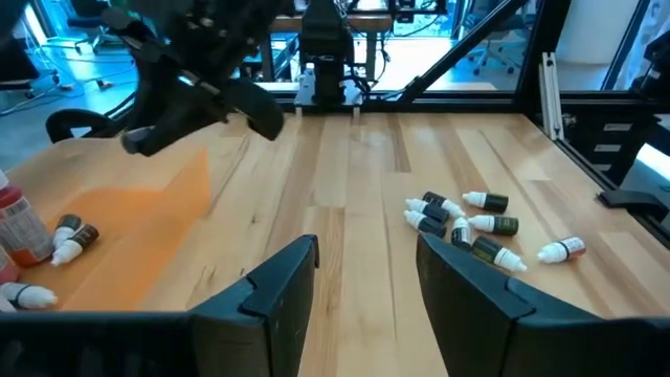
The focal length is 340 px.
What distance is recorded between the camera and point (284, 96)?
67.8 centimetres

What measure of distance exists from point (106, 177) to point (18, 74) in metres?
3.933

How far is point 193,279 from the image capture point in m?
0.309

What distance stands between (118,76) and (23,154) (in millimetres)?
1746

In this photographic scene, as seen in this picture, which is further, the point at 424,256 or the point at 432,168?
the point at 432,168

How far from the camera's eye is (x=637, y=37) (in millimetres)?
2136

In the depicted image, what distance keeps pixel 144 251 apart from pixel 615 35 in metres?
3.508

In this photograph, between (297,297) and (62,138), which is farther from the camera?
(62,138)

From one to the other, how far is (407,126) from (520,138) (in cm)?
17.9

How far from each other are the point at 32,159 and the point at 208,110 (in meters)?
0.242

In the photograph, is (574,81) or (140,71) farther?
(574,81)

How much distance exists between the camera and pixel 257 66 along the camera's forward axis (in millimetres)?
2389

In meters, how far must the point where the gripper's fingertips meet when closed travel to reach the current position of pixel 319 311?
0.189

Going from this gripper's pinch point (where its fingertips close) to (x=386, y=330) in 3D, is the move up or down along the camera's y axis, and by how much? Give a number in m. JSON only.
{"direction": "down", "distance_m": 0.089}

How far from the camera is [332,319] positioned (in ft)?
0.893

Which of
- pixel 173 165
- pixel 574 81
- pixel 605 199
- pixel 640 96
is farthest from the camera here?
pixel 574 81

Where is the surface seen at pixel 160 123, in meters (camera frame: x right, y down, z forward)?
(-0.152, -0.059, 0.290)

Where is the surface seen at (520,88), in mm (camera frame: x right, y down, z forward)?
(330, -185, 604)

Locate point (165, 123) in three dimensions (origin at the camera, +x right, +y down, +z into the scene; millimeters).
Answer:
(-147, -59, 289)

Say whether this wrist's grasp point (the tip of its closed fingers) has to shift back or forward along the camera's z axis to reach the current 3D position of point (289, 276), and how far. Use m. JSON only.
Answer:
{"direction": "back", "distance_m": 0.035}

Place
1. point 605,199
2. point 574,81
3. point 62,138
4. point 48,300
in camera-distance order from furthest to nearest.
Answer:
point 574,81, point 62,138, point 605,199, point 48,300

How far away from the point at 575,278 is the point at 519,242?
2.21 inches

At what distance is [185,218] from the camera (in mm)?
359

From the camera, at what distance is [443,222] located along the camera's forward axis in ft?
1.174

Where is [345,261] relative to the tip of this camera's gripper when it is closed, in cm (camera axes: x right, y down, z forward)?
(-0.2, 4.8, 21.7)

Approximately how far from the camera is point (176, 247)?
0.343 metres

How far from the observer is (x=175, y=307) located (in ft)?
0.931
